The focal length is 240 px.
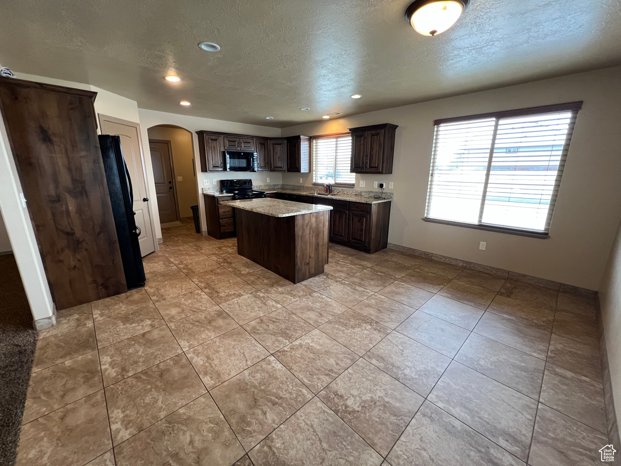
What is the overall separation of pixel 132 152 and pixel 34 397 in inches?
133

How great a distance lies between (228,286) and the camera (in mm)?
3092

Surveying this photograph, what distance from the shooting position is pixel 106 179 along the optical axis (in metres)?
2.62

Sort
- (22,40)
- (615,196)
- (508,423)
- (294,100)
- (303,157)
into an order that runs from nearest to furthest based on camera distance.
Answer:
(508,423) < (22,40) < (615,196) < (294,100) < (303,157)

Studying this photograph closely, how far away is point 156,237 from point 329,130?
13.5 feet

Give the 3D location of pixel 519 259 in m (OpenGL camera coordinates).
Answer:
(2.80, -0.35, -3.26)

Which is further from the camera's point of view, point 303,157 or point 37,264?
point 303,157

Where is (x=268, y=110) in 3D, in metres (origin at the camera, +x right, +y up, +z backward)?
(-0.77, 2.24, -4.45)

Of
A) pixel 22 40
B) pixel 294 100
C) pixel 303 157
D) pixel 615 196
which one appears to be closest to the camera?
pixel 22 40

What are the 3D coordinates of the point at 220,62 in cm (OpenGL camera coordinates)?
(-90, 170, -244)

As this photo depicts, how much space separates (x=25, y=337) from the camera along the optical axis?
2.12m

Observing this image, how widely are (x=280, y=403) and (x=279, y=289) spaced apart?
155cm

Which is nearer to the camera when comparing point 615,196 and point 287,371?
point 287,371

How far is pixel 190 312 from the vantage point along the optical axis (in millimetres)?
2525

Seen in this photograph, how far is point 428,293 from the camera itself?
9.64 feet

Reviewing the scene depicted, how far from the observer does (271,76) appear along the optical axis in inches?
111

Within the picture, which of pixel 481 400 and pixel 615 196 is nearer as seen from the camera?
pixel 481 400

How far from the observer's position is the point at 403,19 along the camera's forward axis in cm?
174

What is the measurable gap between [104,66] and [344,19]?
2544mm

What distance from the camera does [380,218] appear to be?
438cm

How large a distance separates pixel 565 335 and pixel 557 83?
273cm

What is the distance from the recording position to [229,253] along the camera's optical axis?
4312 millimetres

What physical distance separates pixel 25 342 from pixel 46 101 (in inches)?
83.3
